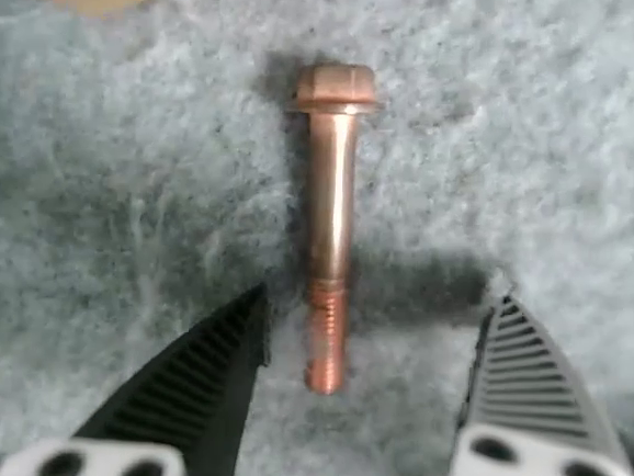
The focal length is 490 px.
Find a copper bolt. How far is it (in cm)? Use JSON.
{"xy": [330, 238], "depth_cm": 10.4}
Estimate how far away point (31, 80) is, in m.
0.105
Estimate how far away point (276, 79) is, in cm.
10.6
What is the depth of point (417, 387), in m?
0.119
